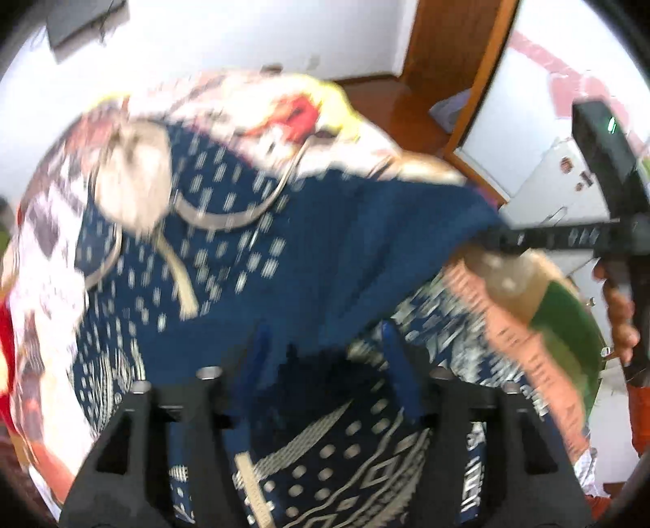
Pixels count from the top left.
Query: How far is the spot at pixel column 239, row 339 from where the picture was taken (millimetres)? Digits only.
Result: 203
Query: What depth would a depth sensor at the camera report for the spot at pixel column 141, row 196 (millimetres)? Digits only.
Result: 221
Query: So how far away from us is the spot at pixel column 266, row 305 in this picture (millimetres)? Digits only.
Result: 214
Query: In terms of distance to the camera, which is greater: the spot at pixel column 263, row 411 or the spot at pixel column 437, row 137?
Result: spot at pixel column 437, row 137
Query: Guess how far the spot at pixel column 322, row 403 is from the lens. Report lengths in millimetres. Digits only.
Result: 173
